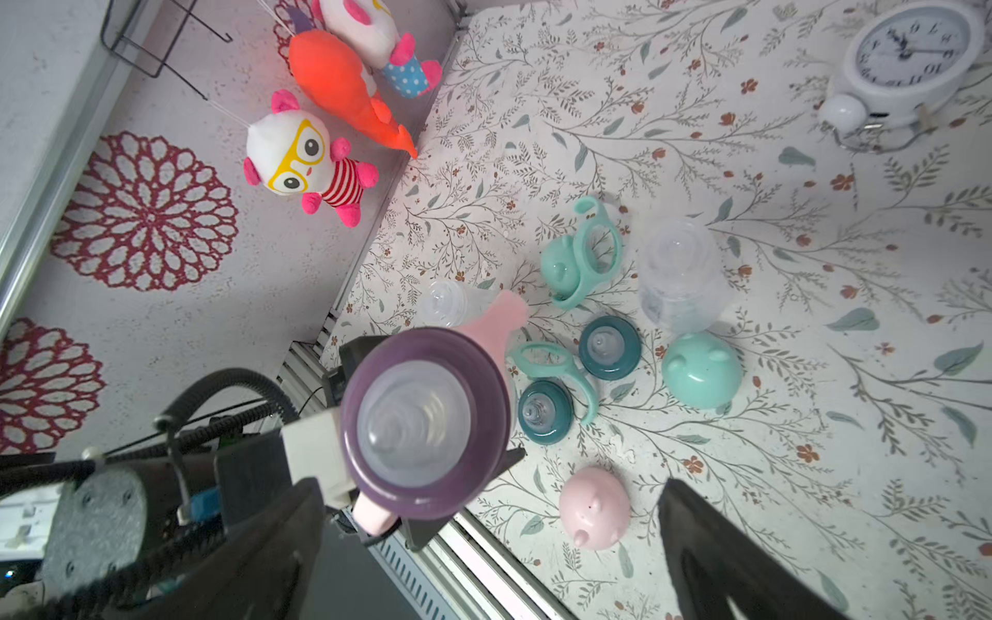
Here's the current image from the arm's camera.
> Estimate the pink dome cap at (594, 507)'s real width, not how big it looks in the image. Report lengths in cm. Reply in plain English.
To fit around the pink dome cap at (594, 507), the fingers should spread 7 centimeters.
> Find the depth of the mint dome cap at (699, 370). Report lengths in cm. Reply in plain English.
In camera coordinates, the mint dome cap at (699, 370) has a depth of 31 centimeters.
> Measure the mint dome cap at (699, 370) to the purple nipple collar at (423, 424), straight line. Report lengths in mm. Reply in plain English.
Taking depth into account, the mint dome cap at (699, 370) and the purple nipple collar at (423, 424) are 285 millimeters apart.
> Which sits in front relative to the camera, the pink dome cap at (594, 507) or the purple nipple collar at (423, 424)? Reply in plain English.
Of the pink dome cap at (594, 507) and the purple nipple collar at (423, 424), nearest the camera position is the purple nipple collar.
